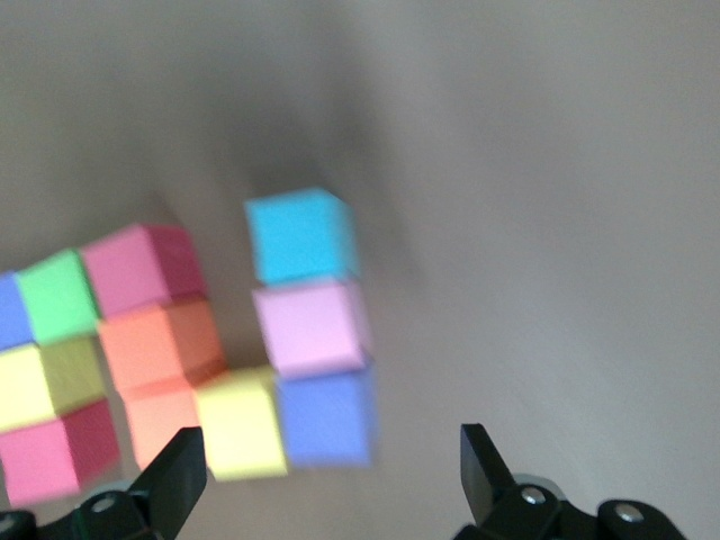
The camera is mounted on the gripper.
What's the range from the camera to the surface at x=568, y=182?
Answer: ~13.2 in
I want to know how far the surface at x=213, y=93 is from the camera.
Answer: ~15.0 in
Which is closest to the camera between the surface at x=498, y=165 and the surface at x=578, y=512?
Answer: The surface at x=578, y=512
